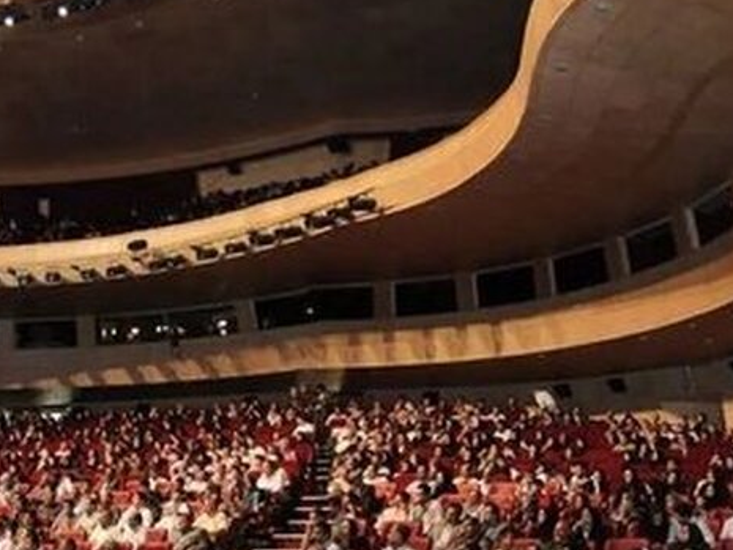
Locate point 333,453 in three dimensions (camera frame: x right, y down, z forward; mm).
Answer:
(-463, 2454, 18538)

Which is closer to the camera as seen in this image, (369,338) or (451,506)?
(451,506)

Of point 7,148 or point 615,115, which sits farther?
point 7,148

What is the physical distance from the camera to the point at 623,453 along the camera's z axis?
16413mm

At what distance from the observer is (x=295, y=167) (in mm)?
32284

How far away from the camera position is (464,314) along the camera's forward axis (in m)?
26.8

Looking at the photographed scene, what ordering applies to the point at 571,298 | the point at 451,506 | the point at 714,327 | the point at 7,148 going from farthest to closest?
the point at 7,148 > the point at 571,298 > the point at 714,327 > the point at 451,506

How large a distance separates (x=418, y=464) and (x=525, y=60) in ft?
16.3

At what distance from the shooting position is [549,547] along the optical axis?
1120cm

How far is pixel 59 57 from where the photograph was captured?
89.1ft

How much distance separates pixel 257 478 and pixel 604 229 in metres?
9.64

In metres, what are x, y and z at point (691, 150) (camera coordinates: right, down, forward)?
(4.25, -1.64, 18.69)

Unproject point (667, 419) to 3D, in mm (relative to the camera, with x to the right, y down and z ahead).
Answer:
(4873, 2393, 22883)

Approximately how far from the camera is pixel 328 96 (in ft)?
98.2

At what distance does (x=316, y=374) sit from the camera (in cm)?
2830

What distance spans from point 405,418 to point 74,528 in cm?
714

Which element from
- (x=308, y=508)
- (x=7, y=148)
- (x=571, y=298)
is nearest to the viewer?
(x=308, y=508)

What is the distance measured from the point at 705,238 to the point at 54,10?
12.2m

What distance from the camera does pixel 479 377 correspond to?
27615 millimetres

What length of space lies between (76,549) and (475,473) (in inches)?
196

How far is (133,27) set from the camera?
25.5m

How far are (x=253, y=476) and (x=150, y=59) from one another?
1357cm

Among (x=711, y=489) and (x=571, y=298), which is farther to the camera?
(x=571, y=298)
